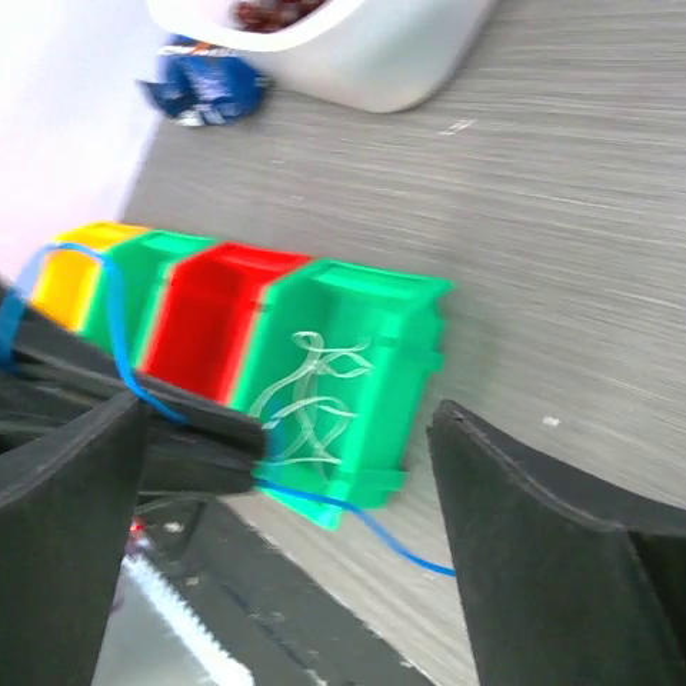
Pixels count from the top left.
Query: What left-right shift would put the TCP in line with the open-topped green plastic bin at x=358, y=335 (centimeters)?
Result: right: 5.0 cm
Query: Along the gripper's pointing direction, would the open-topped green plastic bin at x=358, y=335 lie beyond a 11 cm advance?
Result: yes
